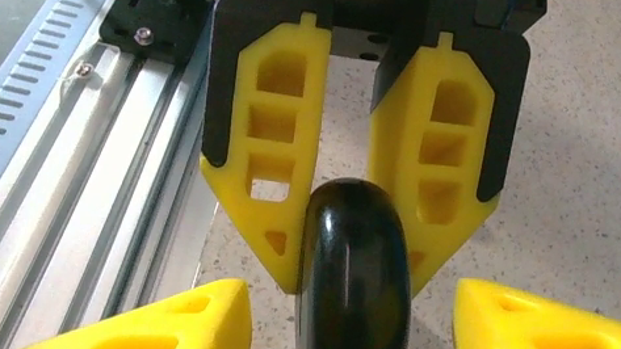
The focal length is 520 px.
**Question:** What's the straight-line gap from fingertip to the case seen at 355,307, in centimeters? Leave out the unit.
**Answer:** 0.1

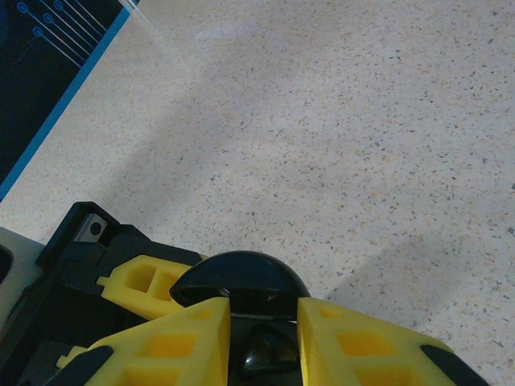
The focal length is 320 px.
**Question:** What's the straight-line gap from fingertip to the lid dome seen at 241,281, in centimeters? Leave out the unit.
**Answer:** 1.1

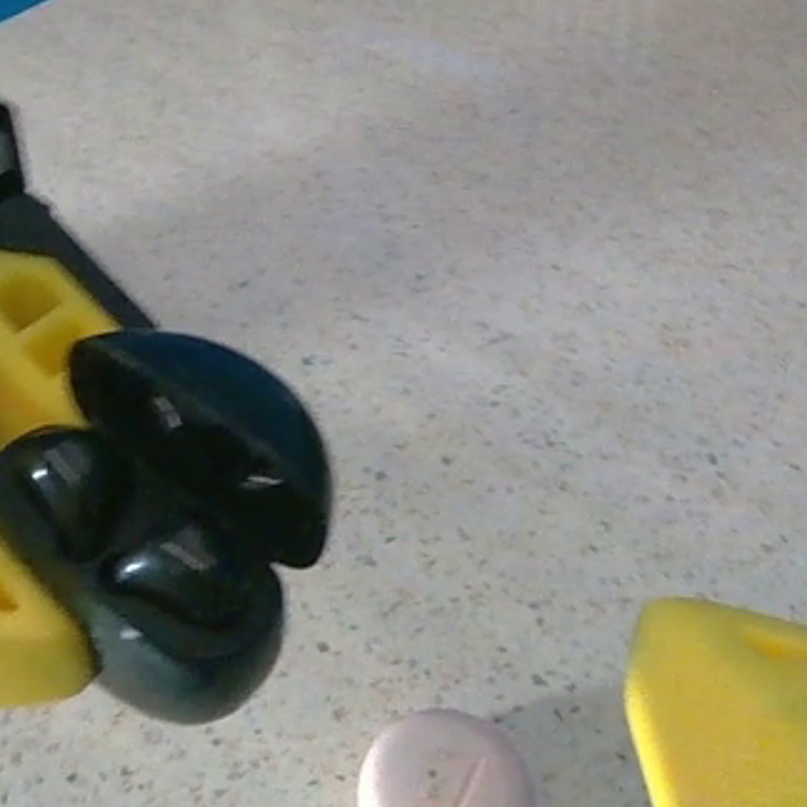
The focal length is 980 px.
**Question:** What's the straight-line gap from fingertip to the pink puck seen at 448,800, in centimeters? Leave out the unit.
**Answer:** 21.3

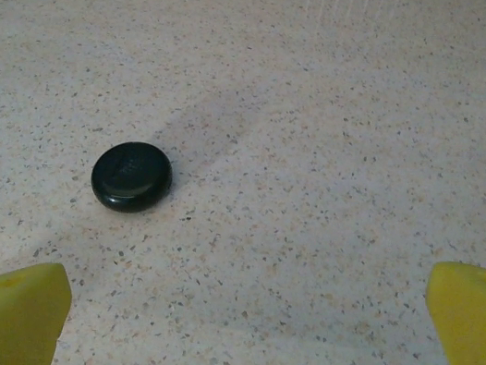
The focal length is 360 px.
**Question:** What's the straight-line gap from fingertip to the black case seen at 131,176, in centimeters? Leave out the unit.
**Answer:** 14.3

